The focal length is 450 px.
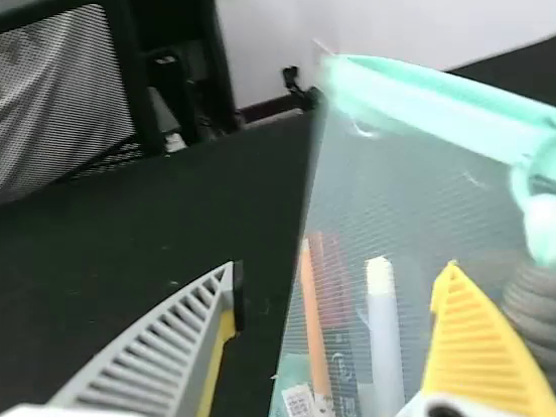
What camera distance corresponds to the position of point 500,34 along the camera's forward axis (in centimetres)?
86.1

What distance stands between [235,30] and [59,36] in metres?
1.05

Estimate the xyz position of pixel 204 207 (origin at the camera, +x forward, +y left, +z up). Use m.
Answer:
(0.452, 0.073, 0.001)

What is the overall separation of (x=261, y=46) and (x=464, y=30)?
0.82 m

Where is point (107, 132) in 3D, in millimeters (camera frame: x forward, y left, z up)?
(661, 249, 111)

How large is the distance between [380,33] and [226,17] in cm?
57.9

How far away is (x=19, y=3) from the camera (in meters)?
0.53

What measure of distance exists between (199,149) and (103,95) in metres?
0.20

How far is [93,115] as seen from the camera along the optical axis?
63.4cm

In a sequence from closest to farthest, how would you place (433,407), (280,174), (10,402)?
(433,407), (10,402), (280,174)

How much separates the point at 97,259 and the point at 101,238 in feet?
0.10

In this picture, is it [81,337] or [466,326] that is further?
[81,337]

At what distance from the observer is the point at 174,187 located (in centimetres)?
48.7

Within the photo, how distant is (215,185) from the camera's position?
0.48 m

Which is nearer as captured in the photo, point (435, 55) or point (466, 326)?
point (466, 326)

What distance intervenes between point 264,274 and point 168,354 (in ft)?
0.92

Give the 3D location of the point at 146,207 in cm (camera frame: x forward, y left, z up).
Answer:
(46.8, 13.5, 0.1)

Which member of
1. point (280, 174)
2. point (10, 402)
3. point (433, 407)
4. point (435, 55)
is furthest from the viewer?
point (435, 55)

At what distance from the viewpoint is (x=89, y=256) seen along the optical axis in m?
0.43

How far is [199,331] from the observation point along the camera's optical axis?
4.07 inches

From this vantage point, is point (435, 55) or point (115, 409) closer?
point (115, 409)

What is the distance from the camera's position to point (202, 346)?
0.10 meters

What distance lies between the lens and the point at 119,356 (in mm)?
92
